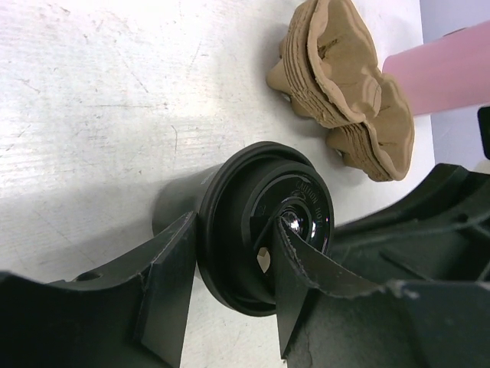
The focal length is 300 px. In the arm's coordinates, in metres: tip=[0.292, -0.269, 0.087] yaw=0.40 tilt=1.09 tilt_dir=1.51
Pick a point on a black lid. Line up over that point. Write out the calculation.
Black lid: pixel (264, 222)
Going straight down, the gripper lands at: (233, 222)
Error right in the picture ≈ 0.005 m
Error up in the picture ≈ 0.001 m
Picture right, in the arm's axes = (cos(yaw), sin(yaw)) = (cos(0.40), sin(0.40)) = (0.921, 0.389)
Picture up, in the arm's axes = (-sin(yaw), cos(yaw)) = (-0.389, 0.921)
Move = error right · picture right + error up · picture up = 0.005 · (0.921, 0.389) + 0.001 · (-0.389, 0.921) = (0.004, 0.003) m
Target = tip + move = (0.292, -0.269) + (0.004, 0.003) = (0.296, -0.266) m
Distance to move = √(0.004² + 0.003²) = 0.005 m
Lined up to begin with (within 0.02 m)? 0.005 < 0.02, so yes
